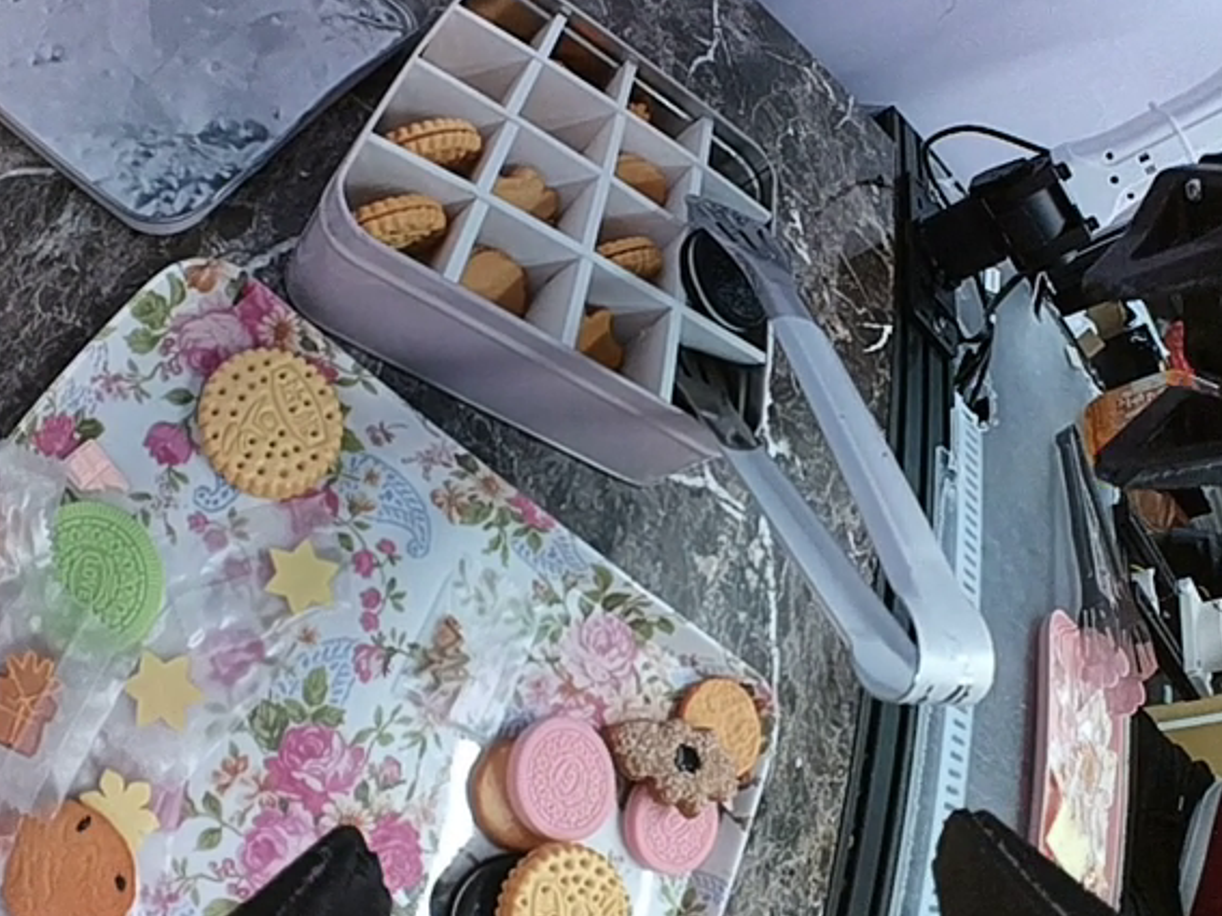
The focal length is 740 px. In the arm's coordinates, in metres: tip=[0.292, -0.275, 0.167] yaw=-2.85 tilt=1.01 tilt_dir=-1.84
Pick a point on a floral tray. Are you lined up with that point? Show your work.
Floral tray: at (490, 623)
Going straight down, the gripper lands at: (350, 798)
Error right in the picture ≈ 0.046 m
Error up in the picture ≈ 0.062 m
Picture right, in the arm's axes = (cos(yaw), sin(yaw)) = (cos(-2.85), sin(-2.85)) = (-0.958, -0.287)
Picture up, in the arm's axes = (-sin(yaw), cos(yaw)) = (0.287, -0.958)
Move = error right × picture right + error up × picture up = 0.046 × (-0.958, -0.287) + 0.062 × (0.287, -0.958) = (-0.026, -0.073) m
New position = tip + move = (0.292, -0.275) + (-0.026, -0.073) = (0.266, -0.348) m
Distance to move = √((-0.026)² + (-0.073)²) = 0.077 m
Lined up (within 0.02 m)? 0.077 ≥ 0.02, so no
